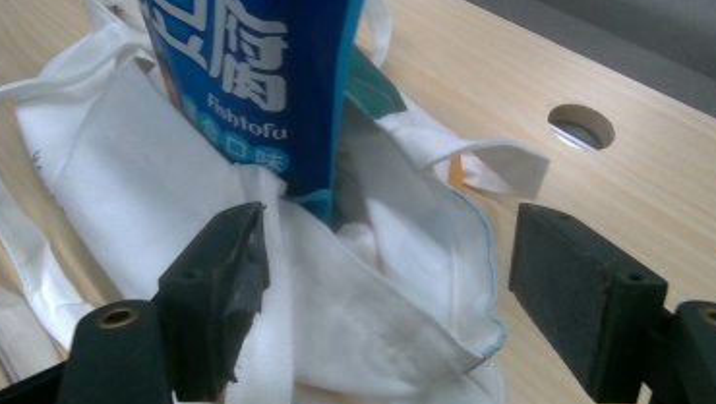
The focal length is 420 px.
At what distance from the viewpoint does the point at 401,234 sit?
200 mm

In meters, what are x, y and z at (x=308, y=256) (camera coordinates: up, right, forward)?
(-0.022, -0.020, 0.173)

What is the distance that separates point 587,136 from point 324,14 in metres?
0.275

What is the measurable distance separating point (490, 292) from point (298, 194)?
88 millimetres

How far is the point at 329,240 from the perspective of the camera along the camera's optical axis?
0.171 metres

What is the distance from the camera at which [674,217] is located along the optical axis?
0.906 feet

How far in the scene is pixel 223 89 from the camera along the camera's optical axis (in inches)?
6.02

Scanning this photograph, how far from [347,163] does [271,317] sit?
0.089 m

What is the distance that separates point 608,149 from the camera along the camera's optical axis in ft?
1.006

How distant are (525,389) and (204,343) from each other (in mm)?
200

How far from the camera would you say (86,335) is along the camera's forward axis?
0.058m

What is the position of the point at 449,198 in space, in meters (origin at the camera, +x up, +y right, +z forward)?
(0.002, 0.040, 0.187)

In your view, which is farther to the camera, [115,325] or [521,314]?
[521,314]

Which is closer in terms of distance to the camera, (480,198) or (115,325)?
(115,325)

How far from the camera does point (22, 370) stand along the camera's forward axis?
21.0cm

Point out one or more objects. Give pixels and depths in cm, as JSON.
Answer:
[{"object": "packet", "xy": [250, 57], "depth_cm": 13.7}]

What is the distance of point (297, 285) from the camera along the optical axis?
0.172 meters

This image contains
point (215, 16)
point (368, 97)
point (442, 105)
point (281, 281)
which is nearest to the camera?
point (215, 16)
